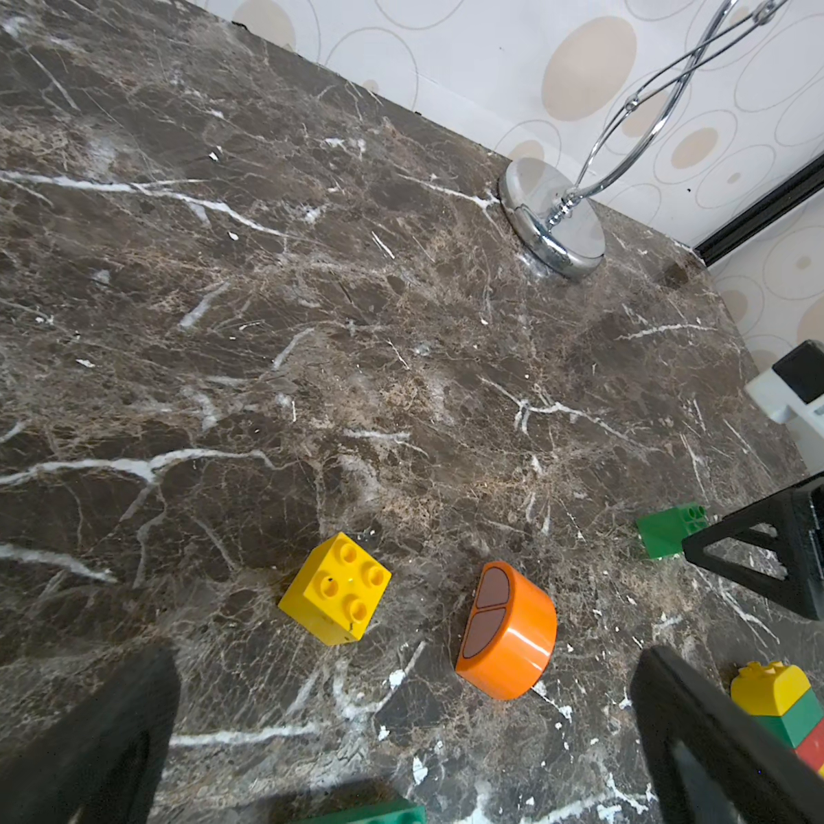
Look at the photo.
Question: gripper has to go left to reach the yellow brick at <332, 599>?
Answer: yes

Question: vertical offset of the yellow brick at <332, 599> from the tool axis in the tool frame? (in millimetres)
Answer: 64 millimetres down

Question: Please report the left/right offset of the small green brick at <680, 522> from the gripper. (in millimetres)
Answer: 216 millimetres to the right

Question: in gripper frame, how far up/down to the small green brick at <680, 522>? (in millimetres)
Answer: 143 millimetres down

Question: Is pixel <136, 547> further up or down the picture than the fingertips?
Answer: up

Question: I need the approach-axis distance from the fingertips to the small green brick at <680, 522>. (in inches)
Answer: 8.6 inches

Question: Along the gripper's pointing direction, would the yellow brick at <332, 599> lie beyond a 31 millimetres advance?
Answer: yes

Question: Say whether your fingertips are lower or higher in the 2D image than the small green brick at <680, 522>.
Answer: lower

